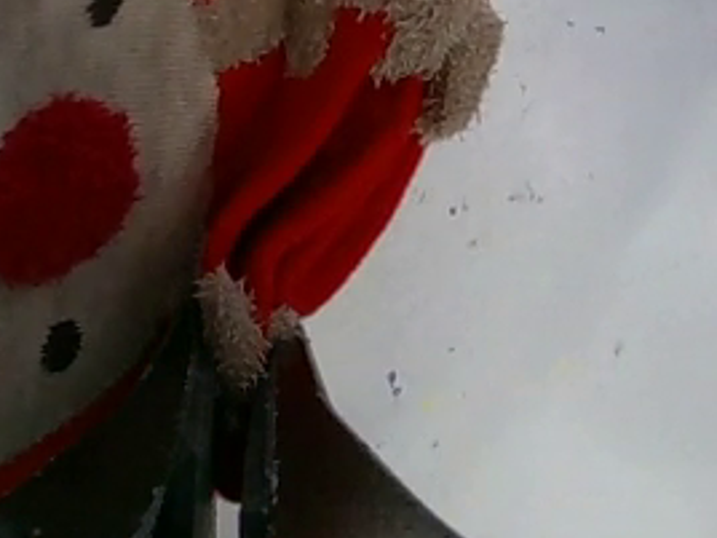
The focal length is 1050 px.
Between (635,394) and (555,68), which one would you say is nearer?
(555,68)

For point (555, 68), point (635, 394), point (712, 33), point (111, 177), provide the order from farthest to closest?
point (635, 394), point (712, 33), point (555, 68), point (111, 177)

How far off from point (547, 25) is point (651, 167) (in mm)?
55

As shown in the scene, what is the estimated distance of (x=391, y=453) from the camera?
0.200 meters

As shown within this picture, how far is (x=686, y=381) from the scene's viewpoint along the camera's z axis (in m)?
0.276

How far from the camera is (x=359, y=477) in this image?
3.56 inches

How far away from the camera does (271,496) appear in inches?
3.39

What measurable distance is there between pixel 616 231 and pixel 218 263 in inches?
4.76

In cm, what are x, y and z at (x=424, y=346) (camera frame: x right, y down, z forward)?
(1.2, 1.4, 19.5)

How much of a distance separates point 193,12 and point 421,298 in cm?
8.3

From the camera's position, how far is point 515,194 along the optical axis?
0.651ft

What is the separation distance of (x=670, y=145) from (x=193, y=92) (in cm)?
13.7

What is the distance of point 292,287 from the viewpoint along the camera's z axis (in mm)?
141

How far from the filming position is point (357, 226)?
14.5 cm

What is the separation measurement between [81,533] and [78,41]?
0.188ft

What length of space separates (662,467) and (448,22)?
0.617ft

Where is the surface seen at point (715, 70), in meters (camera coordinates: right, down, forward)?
(0.078, -0.044, 0.233)

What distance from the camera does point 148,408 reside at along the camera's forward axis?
0.349ft

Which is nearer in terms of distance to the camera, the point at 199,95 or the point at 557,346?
the point at 199,95

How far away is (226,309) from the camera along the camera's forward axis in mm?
130

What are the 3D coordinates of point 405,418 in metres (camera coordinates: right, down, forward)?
(0.008, 0.028, 0.199)

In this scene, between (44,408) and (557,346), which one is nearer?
(44,408)

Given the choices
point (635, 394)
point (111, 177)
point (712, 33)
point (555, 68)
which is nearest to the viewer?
point (111, 177)
